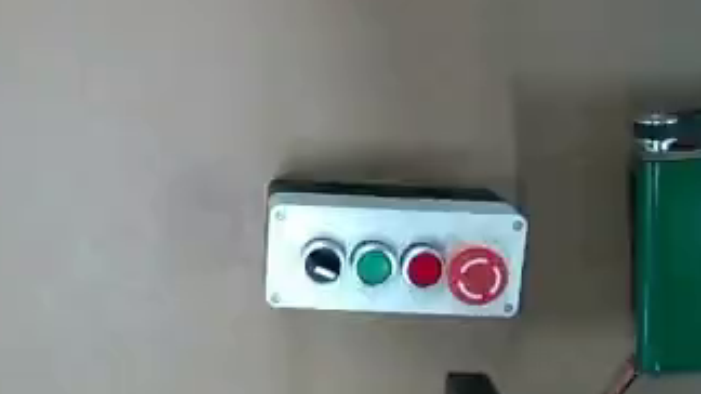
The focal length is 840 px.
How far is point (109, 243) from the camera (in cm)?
62.2
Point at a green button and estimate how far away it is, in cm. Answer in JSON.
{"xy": [371, 265], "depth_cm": 54.6}
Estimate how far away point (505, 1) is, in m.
0.60
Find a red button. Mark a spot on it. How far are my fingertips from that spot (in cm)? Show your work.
Where the fingertips would meet: at (203, 386), depth: about 15.6 cm
Red button: at (477, 269), depth: about 53.8 cm
Ahead = object depth - fingertip depth = 53.8 - 15.6 = 38.2 cm
Right of the fingertips: about 15.5 cm
Down from the fingertips: about 4.9 cm
Straight-line distance = sqrt(ahead^2 + right^2 + down^2) = sqrt(38.2^2 + 15.5^2 + 4.9^2) = 41.5 cm
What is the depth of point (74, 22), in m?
0.60
